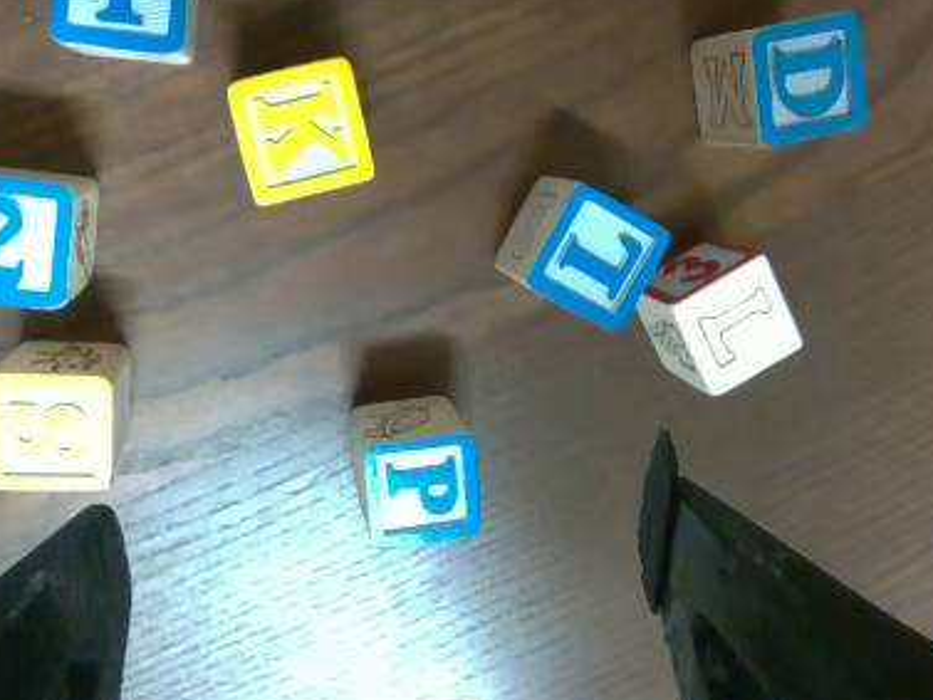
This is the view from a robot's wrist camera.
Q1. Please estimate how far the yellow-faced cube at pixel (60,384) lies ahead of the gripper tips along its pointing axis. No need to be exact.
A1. 10 cm

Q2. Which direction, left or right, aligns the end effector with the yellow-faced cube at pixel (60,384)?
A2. Left

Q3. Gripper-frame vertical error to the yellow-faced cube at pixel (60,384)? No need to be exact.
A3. Down 4 cm

